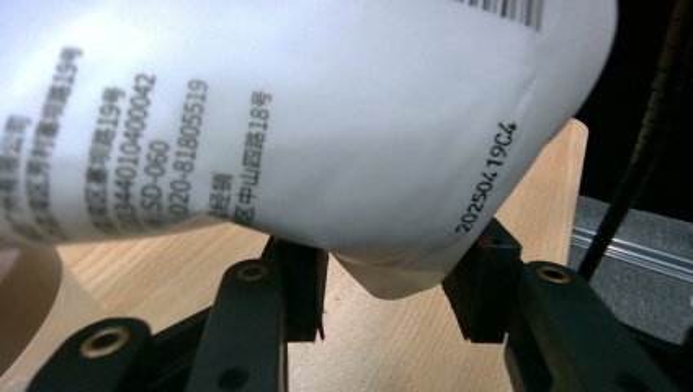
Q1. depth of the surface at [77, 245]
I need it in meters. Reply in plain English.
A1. The camera is separated from the surface at [77, 245] by 0.218 m.

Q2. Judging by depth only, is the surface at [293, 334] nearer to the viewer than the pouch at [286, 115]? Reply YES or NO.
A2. NO

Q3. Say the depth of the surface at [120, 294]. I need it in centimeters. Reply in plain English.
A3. Looking through the camera, the surface at [120, 294] is about 18.7 cm away.

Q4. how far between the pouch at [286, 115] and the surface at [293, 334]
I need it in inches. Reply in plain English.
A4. The estimated distance from the surface at [293, 334] to the pouch at [286, 115] is 1.8 in.

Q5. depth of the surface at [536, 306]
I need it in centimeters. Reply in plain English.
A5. From the lens, the surface at [536, 306] is about 6.4 cm away.

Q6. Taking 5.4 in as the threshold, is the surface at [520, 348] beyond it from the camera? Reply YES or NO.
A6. NO

